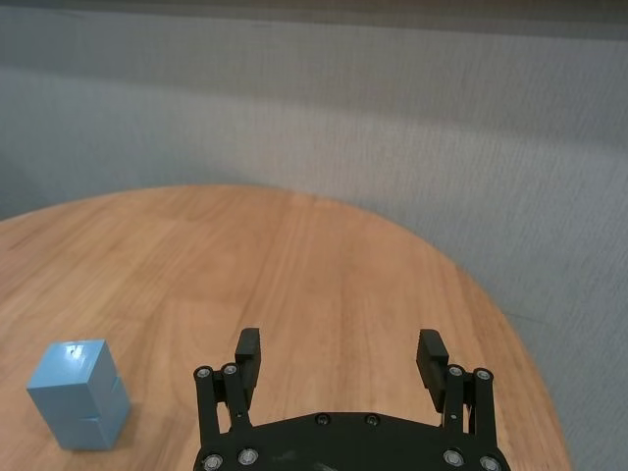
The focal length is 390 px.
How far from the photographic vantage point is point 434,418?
0.251 meters

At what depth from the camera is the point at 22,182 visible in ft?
2.568

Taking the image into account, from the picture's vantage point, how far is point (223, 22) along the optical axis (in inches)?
18.25

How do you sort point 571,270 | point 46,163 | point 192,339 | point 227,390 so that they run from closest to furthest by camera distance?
point 227,390 → point 192,339 → point 571,270 → point 46,163

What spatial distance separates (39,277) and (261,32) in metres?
0.354

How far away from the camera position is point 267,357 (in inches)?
11.52

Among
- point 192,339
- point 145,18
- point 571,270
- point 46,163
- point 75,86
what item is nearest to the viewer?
point 192,339

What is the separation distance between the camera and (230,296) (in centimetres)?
35.0

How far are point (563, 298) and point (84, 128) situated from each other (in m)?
0.756

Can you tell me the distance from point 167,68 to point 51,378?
1.475ft

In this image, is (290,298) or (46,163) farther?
(46,163)

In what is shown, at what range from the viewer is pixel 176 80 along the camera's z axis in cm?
53.0

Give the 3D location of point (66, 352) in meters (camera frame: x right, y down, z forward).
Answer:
(-0.139, 0.065, 0.215)

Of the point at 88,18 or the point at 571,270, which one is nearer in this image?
the point at 571,270

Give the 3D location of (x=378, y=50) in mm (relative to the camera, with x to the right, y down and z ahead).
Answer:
(69, -202, 415)

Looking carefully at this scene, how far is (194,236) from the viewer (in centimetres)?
43.5

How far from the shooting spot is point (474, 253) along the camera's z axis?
1.594 ft

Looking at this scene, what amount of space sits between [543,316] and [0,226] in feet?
2.186

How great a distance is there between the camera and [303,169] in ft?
1.716

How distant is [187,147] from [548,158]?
0.473 meters

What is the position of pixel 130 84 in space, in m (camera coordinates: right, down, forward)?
(-0.268, -0.224, 0.562)

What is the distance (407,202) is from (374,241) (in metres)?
0.089

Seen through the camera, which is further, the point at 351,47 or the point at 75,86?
the point at 75,86
